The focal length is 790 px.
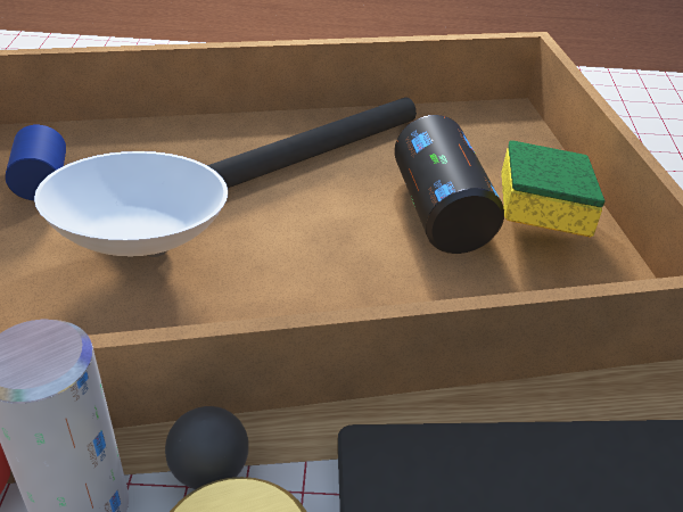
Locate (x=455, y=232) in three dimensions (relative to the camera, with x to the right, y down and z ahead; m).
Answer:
(0.092, -0.019, 0.632)

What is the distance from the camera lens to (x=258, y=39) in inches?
111.20

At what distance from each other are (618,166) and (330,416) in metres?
0.351

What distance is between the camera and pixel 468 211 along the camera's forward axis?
62.0 centimetres

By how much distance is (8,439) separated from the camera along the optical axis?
383mm

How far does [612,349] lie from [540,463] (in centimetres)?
11.4

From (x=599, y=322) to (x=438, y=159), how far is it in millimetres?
196

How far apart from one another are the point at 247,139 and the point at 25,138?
0.201 metres

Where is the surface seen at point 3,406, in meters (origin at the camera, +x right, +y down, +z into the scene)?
(-0.153, 0.069, 0.364)

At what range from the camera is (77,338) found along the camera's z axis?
0.386m

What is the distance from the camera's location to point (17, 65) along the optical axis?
2.450 feet

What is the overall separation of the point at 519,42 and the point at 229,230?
379 millimetres

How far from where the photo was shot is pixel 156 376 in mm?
486

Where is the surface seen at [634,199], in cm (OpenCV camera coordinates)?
(24.9, -4.8, 66.1)

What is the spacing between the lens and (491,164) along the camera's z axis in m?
0.760

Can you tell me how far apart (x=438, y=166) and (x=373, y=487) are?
0.915 ft

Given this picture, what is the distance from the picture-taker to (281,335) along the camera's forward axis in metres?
0.482

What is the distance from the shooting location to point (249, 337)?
1.570 feet
